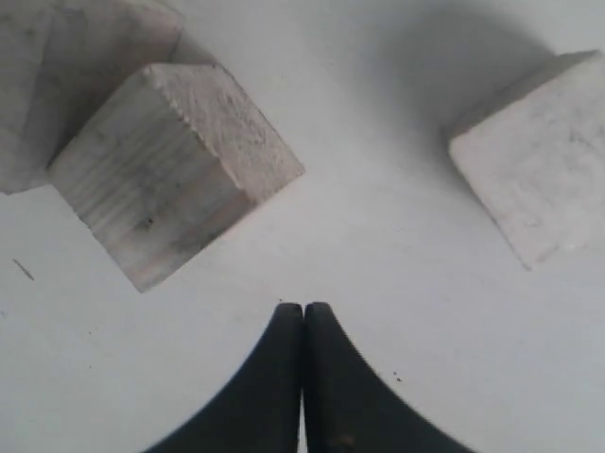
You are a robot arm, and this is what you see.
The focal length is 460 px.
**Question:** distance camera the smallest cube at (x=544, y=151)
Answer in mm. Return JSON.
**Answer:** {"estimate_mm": 111}

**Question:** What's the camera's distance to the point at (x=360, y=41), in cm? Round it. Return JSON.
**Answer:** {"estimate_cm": 15}

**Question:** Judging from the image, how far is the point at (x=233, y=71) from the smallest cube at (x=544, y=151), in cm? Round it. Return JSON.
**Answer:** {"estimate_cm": 11}

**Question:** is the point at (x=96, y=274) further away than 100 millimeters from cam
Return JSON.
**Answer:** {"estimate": true}

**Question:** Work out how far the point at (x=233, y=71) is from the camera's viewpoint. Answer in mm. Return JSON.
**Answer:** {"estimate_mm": 169}

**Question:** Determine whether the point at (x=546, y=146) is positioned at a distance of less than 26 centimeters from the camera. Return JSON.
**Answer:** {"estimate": true}

